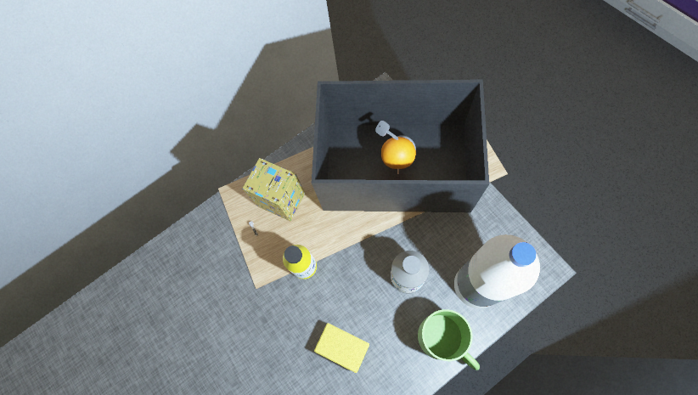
(1) What distance is there between the mug near column 447, row 337 and pixel column 288, row 266?
Solution: 32.4 cm
(2) In this picture, how far from the camera is the box near column 274, row 189?
Solution: 85.6 cm
(3) Work out how far the bottle near column 299, row 262 is from the box near column 274, row 189.
Solution: 14.2 cm
